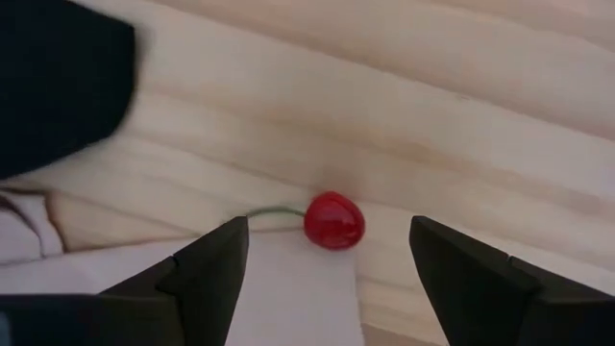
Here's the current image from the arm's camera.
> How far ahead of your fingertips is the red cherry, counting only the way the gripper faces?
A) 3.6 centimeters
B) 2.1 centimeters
B
